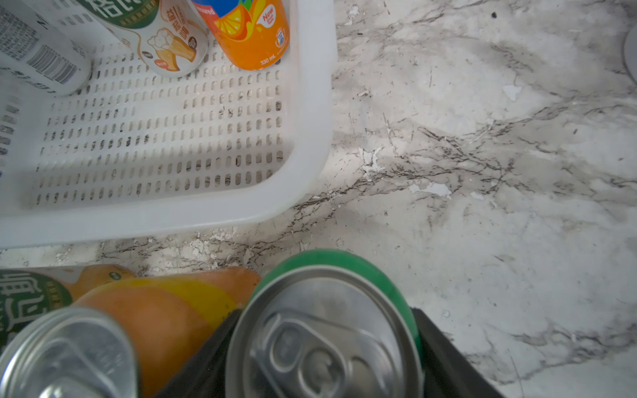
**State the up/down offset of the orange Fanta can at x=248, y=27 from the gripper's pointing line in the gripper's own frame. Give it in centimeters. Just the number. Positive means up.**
12.0

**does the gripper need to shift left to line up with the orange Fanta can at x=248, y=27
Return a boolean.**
true

